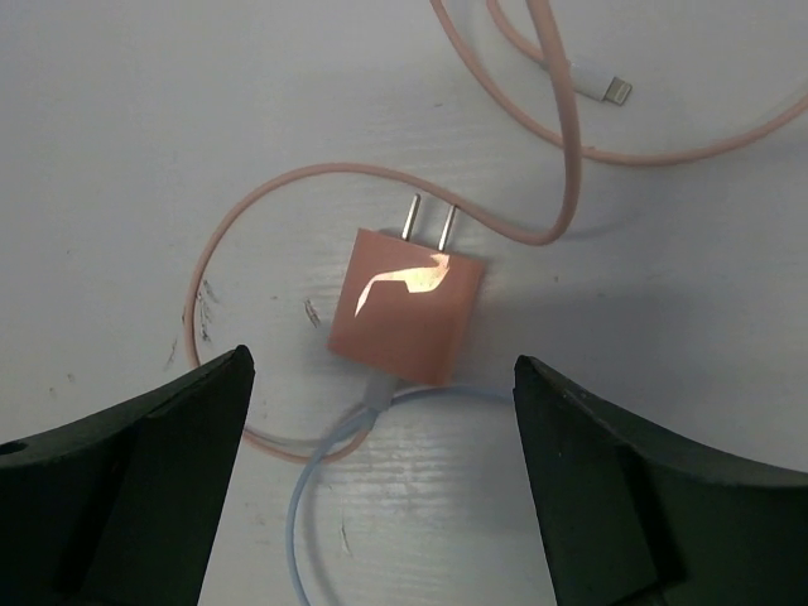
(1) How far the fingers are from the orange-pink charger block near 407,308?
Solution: 1.9 centimeters
